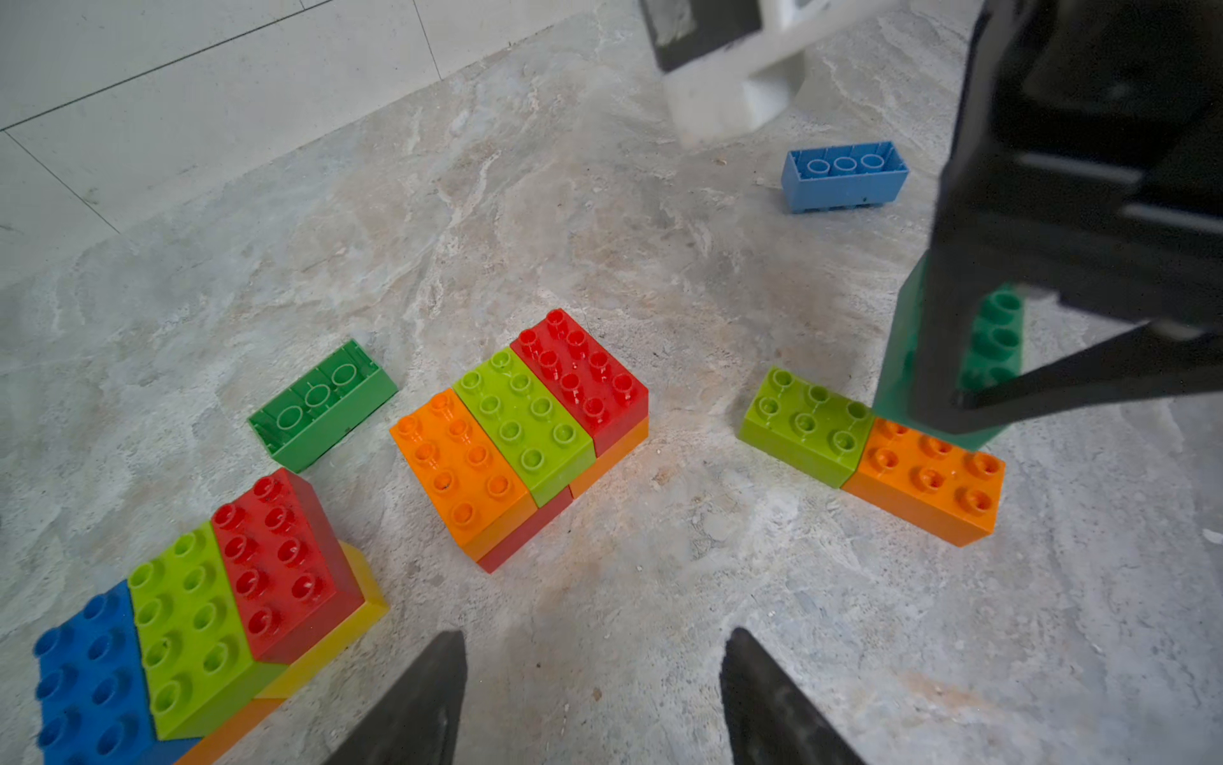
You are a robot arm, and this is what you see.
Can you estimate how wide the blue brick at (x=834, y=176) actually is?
4 centimeters.
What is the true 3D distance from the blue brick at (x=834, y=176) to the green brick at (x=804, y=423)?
16 centimeters.
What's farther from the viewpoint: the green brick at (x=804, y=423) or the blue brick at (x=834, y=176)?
The blue brick.
